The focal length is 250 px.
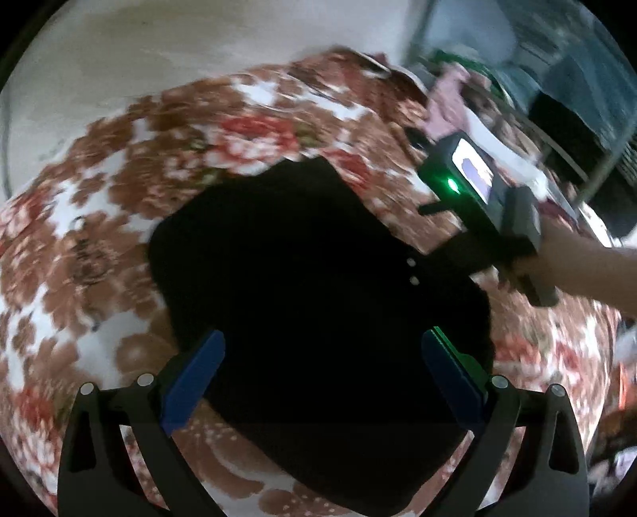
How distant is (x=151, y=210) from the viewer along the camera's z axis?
29.8cm

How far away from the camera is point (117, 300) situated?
220mm

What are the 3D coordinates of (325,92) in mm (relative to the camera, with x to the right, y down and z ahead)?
(5, -438, 523)

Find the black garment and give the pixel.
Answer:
(311,259)

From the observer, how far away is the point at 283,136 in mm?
424

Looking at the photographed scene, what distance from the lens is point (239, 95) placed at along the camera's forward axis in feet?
1.368

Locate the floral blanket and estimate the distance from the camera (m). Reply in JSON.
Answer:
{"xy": [120, 207], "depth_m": 0.284}

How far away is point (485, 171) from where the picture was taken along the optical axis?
0.168 m

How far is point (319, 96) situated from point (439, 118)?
1.219 feet

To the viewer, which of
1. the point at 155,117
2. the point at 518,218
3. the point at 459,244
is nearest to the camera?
the point at 518,218

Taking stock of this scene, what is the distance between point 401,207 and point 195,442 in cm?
42.5

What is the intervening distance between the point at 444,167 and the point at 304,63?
2.004 ft

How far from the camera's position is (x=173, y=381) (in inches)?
2.62

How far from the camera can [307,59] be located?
50.9 cm

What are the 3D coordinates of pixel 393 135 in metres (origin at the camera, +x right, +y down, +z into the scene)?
(0.172, -0.311, 0.527)

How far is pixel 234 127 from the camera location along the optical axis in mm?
397

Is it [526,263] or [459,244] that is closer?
[526,263]

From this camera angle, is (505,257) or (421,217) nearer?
(505,257)

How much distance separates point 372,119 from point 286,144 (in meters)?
0.261
